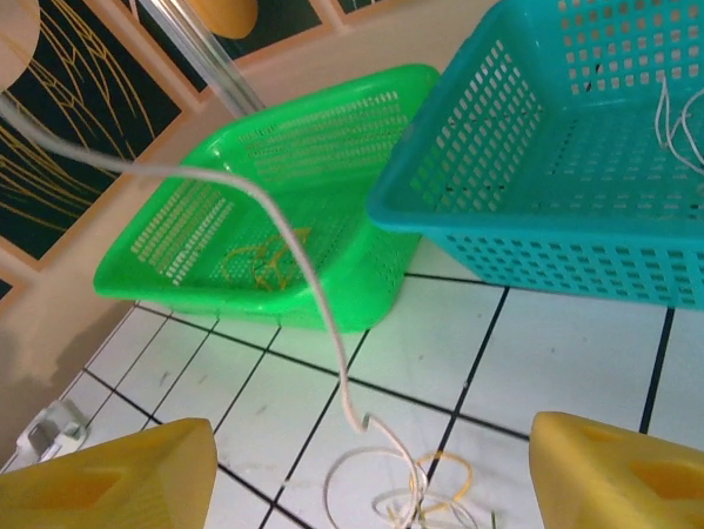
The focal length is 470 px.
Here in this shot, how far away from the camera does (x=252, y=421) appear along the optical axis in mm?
379

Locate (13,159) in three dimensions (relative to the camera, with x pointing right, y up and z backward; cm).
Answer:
(-43.2, 13.4, -59.4)

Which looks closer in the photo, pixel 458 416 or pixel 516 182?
pixel 458 416

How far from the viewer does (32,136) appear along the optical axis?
1.987ft

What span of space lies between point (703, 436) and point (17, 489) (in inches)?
10.44

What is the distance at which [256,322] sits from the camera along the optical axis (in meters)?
0.459

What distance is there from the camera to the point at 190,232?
1.924 feet

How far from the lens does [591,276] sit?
0.835ft

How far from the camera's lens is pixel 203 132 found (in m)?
0.773

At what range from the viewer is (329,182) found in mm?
545

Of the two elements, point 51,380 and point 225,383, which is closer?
point 225,383

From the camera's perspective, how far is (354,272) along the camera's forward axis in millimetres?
306

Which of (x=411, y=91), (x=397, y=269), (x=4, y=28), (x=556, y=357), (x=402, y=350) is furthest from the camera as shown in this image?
(x=4, y=28)

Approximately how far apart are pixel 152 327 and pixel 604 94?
1.772 ft

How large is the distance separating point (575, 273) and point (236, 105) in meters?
0.686

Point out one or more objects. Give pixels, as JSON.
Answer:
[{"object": "yellow-orange cable", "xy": [260, 262]}]

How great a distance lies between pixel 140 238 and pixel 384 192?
367 mm

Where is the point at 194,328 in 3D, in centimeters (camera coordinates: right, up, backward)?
(-17.4, -7.1, -51.5)
